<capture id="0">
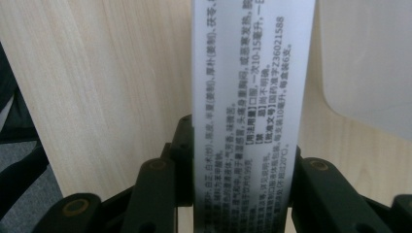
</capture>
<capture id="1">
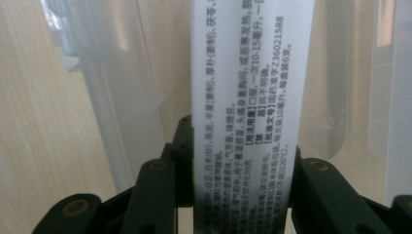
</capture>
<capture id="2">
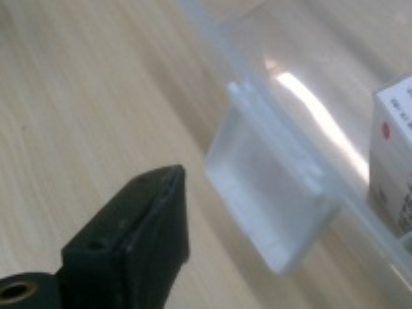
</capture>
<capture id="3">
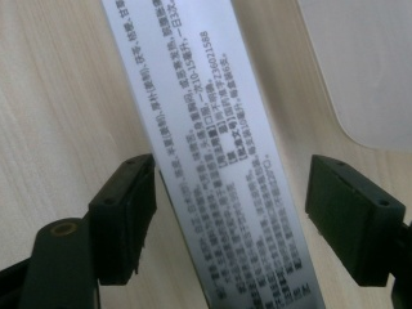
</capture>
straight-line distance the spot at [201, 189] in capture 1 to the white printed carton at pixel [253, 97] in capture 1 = 1.3 inches.
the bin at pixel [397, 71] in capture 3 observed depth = 6.4 inches.
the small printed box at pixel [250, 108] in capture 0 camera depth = 2.2 inches.
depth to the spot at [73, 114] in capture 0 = 6.2 inches.
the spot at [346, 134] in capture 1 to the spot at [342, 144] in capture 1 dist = 0.4 inches.
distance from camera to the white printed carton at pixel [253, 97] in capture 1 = 2.3 inches.
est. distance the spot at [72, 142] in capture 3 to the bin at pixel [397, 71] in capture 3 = 7.5 inches.
